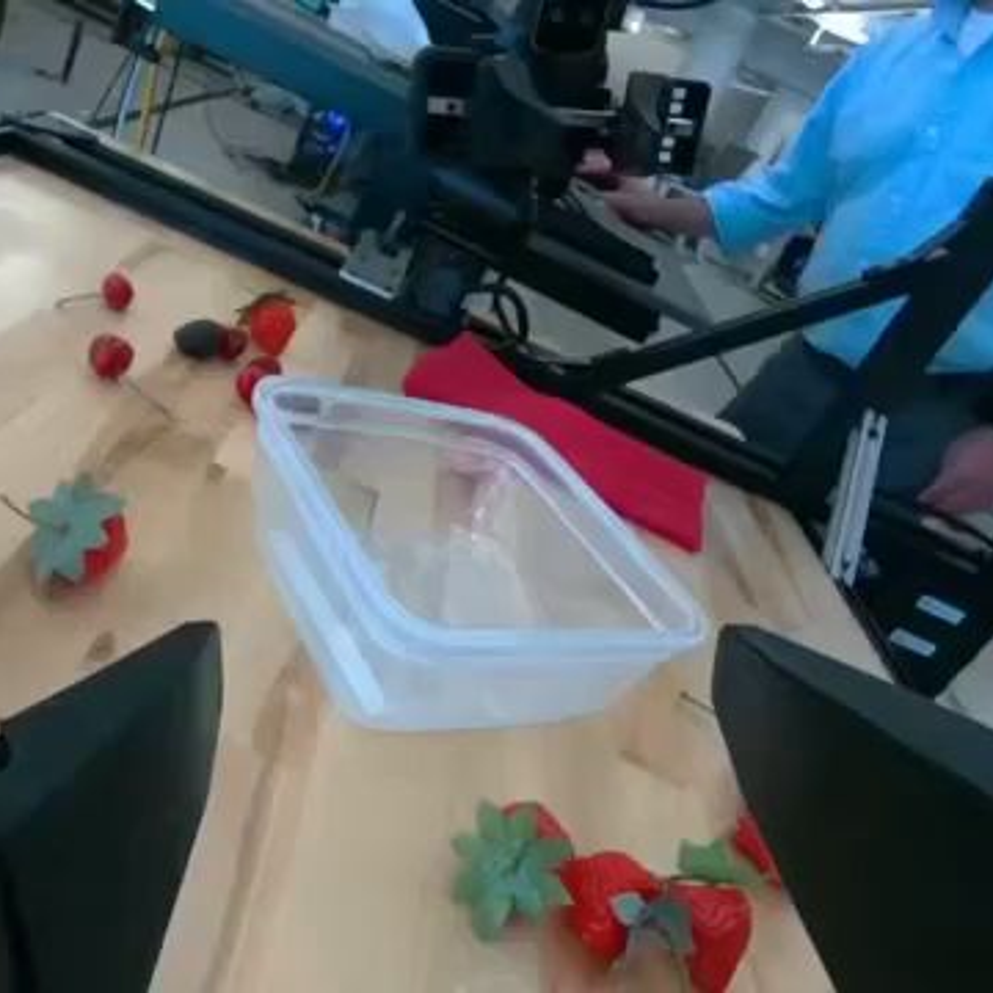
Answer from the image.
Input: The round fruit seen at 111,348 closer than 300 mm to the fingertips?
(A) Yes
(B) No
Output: B
